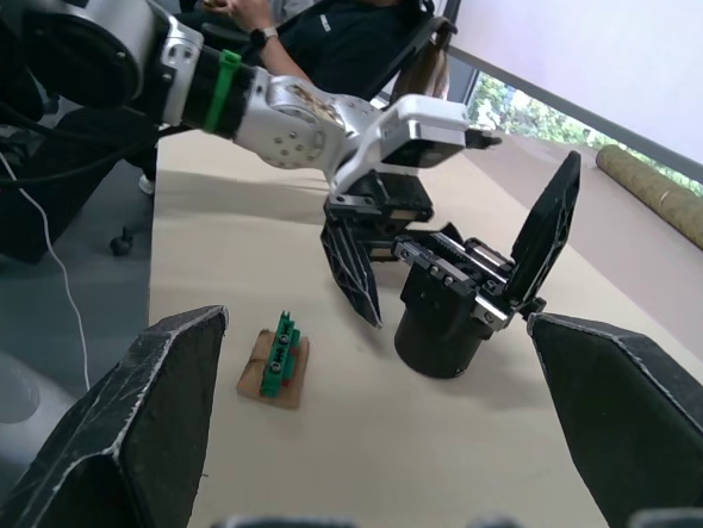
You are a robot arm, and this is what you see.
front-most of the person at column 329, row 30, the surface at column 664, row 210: surface at column 664, row 210
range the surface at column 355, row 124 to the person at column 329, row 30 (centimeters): 91.7
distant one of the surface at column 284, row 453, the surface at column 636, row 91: surface at column 636, row 91
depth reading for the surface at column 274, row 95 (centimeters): 31.1
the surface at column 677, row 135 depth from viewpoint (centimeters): 77.9
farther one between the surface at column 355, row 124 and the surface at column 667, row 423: surface at column 355, row 124
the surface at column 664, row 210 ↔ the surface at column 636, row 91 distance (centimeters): 41.9
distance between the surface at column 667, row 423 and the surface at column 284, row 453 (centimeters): 16.1
